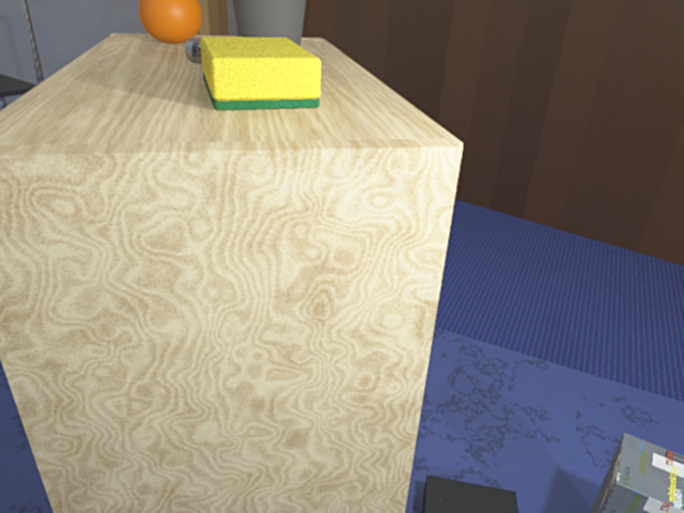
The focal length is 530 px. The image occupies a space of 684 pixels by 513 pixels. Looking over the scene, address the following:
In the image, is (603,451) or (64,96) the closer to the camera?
(64,96)

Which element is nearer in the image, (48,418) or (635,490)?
(48,418)

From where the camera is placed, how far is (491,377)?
89.0 cm

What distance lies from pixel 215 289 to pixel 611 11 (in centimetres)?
265.7

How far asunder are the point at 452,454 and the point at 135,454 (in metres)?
0.512

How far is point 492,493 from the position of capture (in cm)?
65.2

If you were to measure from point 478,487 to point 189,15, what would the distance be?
0.649 m

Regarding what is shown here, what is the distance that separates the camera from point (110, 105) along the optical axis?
0.341 metres

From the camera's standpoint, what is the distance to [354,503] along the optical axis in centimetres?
42.7

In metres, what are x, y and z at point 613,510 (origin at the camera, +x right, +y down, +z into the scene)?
(0.263, 0.245, 0.508)

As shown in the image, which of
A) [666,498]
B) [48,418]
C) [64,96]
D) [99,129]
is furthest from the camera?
[666,498]

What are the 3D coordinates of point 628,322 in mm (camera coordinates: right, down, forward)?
(1152, 264, 2112)

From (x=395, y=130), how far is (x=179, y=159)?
0.129 meters

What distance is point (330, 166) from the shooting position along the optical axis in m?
0.283

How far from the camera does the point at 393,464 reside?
41.3 cm

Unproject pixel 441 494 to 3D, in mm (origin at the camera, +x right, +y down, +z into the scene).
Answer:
(123, 292, 647)

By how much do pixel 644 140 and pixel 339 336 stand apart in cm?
261.5

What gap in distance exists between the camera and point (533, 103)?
2696 mm

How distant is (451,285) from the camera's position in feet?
7.536

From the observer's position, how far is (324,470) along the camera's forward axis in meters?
0.400

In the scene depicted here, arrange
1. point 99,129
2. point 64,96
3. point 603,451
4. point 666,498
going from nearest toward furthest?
point 99,129 < point 64,96 < point 666,498 < point 603,451

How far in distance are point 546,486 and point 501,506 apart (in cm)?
10.6
